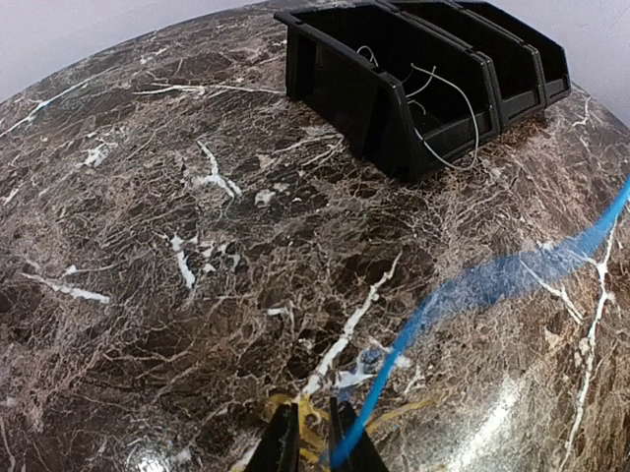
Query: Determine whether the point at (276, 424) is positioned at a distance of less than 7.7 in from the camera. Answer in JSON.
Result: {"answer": true}
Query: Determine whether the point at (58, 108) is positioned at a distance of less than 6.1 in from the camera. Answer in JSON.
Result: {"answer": false}
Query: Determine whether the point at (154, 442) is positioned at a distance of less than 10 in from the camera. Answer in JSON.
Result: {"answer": true}
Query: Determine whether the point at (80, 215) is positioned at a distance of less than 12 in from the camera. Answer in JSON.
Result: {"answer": true}
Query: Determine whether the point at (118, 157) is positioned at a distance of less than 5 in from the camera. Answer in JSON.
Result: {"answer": false}
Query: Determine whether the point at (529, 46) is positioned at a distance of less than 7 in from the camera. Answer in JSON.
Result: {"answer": false}
